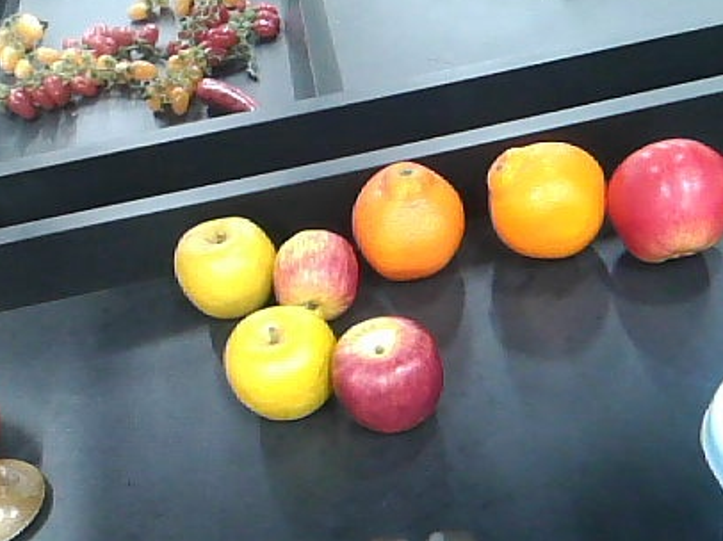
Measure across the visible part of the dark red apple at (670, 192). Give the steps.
True size ≈ 8.8 cm
Edges: (659, 141), (685, 255)
Size in the image = sqrt((685 - 659)^2 + (255 - 141)^2) = 117 px
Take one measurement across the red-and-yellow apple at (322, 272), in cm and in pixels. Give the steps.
True size ≈ 6.5 cm
Edges: (277, 258), (356, 284)
Size in the image = sqrt((356 - 277)^2 + (284 - 258)^2) = 83 px
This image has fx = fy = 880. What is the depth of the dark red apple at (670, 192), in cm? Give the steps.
Depth = focal length * true size / size in the image = 880 * 8.8 / 117 = 66.2 cm
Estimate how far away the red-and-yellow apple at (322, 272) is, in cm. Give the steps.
Depth = focal length * true size / size in the image = 880 * 6.5 / 83 = 68.9 cm
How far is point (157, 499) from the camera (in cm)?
61.4
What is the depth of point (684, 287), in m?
0.690
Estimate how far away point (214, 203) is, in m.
0.737
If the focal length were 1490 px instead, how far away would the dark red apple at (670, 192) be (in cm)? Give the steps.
Depth = focal length * true size / size in the image = 1490 * 8.8 / 117 = 112.1 cm
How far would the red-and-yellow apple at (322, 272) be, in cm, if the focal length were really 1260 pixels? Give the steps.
Depth = focal length * true size / size in the image = 1260 * 6.5 / 83 = 98.7 cm
